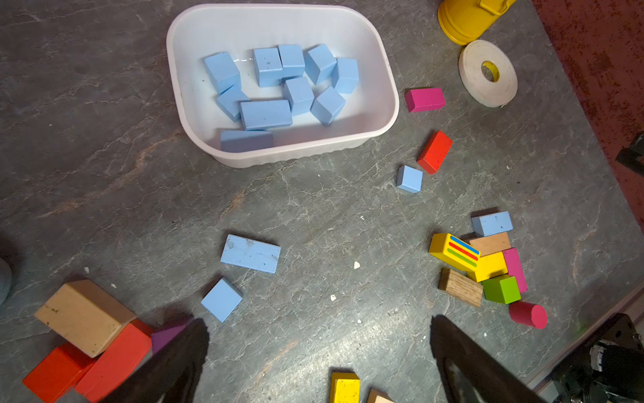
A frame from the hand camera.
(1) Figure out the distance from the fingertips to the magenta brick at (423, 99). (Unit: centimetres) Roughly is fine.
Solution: ~36 centimeters
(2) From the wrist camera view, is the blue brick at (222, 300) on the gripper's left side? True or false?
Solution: True
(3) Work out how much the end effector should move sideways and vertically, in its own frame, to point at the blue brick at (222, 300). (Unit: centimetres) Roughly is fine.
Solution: Left: 10 centimeters, down: 11 centimeters
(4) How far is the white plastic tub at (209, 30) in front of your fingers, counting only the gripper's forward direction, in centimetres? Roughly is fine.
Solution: ~24 centimeters
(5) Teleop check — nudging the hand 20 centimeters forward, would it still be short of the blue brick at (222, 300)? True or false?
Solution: False
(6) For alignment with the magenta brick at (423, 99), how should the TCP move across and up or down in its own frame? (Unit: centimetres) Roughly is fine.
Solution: Right: 16 centimeters, up: 6 centimeters
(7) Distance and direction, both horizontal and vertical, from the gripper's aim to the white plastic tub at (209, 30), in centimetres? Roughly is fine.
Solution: Left: 12 centimeters, up: 13 centimeters
